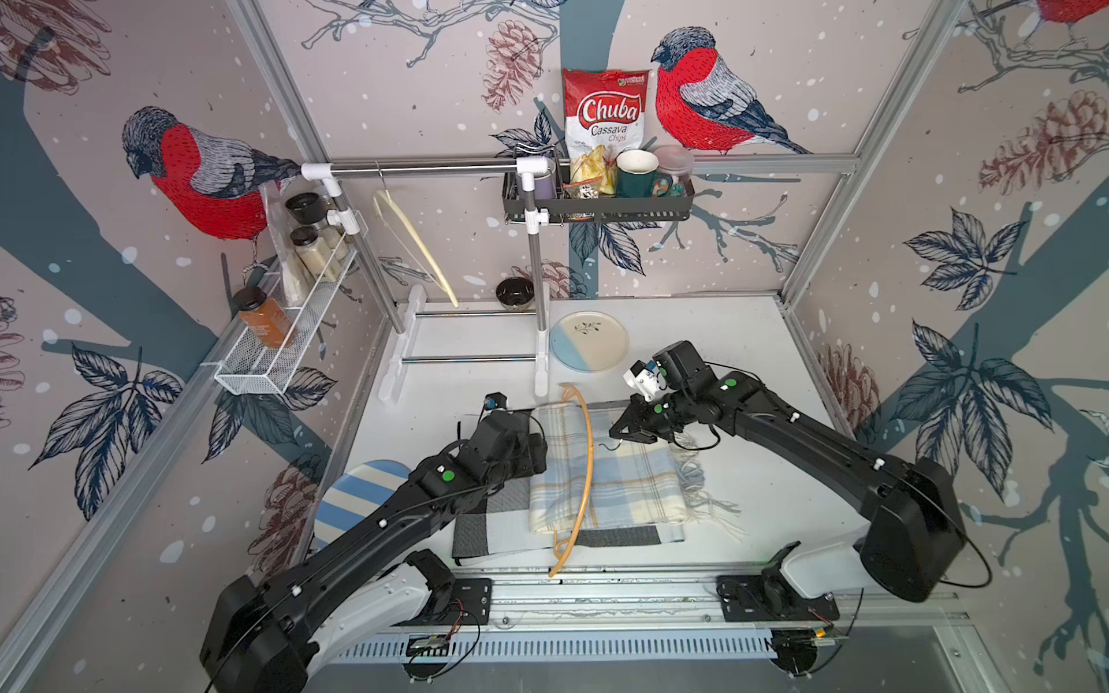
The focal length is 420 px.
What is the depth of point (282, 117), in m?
0.842
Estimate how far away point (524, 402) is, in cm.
101.8
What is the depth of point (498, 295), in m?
1.186
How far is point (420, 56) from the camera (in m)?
0.813
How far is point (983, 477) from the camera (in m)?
0.696
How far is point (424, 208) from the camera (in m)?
1.062
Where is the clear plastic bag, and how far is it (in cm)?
(298, 290), 72.4 cm
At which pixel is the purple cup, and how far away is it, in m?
(546, 186), 0.833 m
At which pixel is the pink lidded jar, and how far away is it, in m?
(676, 161), 0.858 m
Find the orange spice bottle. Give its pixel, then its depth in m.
(267, 318), 0.680 m
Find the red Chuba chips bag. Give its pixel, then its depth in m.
(605, 111), 0.798 m
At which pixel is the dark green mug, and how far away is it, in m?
(639, 172), 0.813 m
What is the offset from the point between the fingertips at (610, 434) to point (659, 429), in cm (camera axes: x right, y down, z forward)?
7.2, -2.7, -8.0
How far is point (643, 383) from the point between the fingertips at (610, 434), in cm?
11.2
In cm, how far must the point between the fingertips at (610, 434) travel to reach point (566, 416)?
17.0
